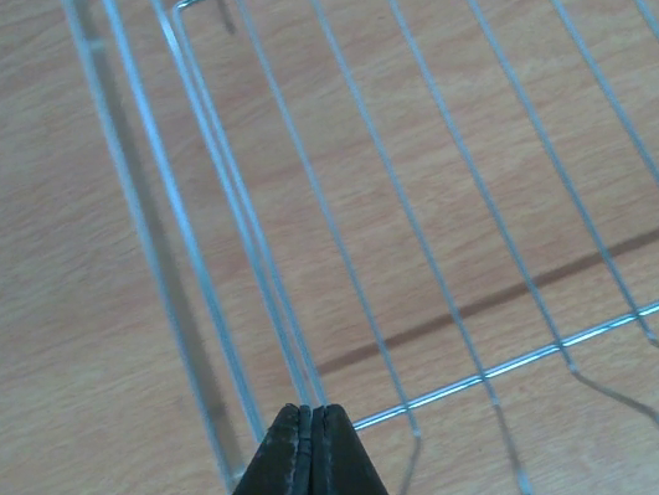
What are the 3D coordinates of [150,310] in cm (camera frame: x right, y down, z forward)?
(-8.1, 2.9, 21.5)

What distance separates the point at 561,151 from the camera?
0.217 metres

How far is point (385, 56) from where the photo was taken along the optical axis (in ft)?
0.755

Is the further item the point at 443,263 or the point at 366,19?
the point at 366,19

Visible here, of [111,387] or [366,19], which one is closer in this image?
[111,387]

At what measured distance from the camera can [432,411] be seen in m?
0.201

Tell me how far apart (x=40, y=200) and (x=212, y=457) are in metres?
0.146

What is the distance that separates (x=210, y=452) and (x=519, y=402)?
131 millimetres

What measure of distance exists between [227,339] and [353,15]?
16.3 cm

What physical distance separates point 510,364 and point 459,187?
0.078 metres

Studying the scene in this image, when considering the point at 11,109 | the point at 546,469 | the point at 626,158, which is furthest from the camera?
the point at 11,109

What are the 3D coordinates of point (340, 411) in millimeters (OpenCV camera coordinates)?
(2, 30, 88)

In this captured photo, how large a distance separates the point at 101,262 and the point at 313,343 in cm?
10.5

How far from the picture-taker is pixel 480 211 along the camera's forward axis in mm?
215

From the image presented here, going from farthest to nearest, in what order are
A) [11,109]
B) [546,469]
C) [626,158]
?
[11,109] > [626,158] > [546,469]

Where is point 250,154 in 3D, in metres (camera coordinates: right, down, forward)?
(-0.037, -0.043, 0.225)

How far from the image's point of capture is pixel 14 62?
242 millimetres

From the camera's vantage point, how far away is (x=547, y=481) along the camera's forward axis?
193 millimetres

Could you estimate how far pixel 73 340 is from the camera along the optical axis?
8.43 inches

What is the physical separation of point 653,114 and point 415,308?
0.134m

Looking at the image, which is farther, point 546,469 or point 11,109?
point 11,109

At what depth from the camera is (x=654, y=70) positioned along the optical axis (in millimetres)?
222

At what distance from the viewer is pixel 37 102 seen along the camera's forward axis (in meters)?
0.237
